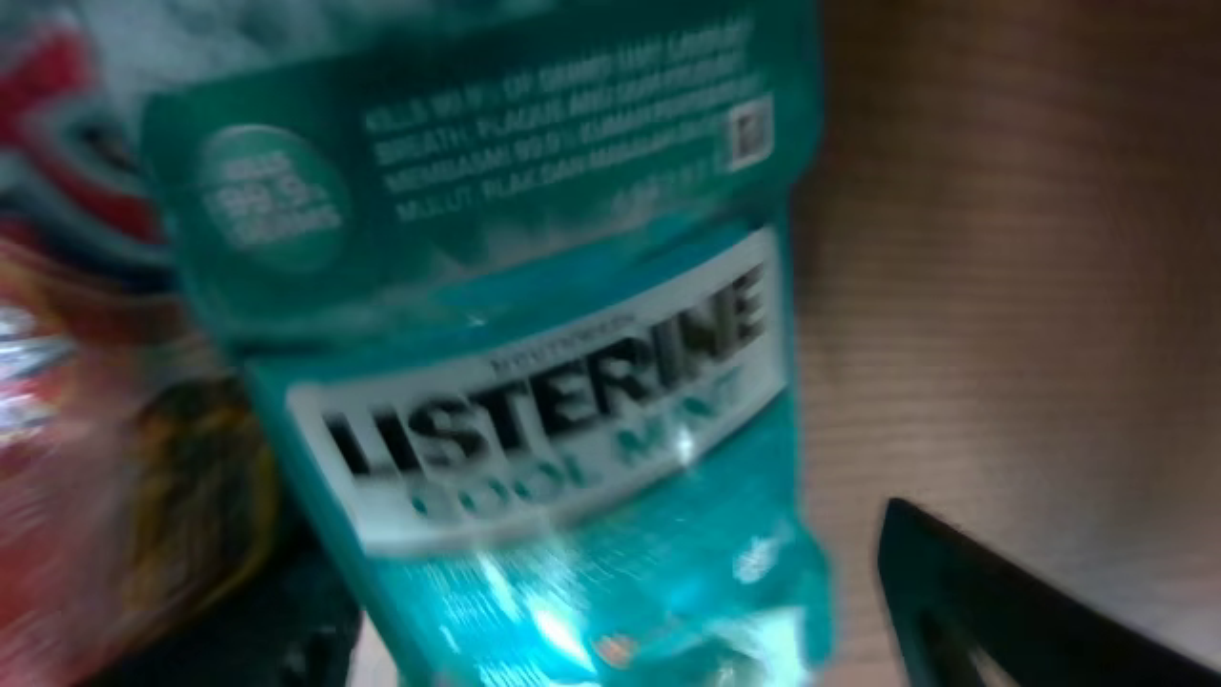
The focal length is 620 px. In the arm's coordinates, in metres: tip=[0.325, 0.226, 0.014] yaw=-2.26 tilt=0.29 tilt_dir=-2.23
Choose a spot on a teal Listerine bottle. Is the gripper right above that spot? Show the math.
Teal Listerine bottle: at (554, 382)
Spot straight below the gripper: (603, 568)
Gap right in the image ≈ -0.009 m
Gap up in the image ≈ 0.041 m
Image right, in the arm's axes = (cos(yaw), sin(yaw)) = (cos(-2.26), sin(-2.26)) = (-0.636, -0.772)
Image up, in the arm's axes = (-sin(yaw), cos(yaw)) = (0.772, -0.636)
Move = gap right * image right + gap up * image up = -0.009 * (-0.636, -0.772) + 0.041 * (0.772, -0.636) = (0.037, -0.019) m
New position = tip + move = (0.325, 0.226) + (0.037, -0.019) = (0.362, 0.207) m
Length of the move = sqrt(0.037^2 + (-0.019)^2) = 0.042 m
Lined up (within 0.02 m)? 0.042 >= 0.02, so no
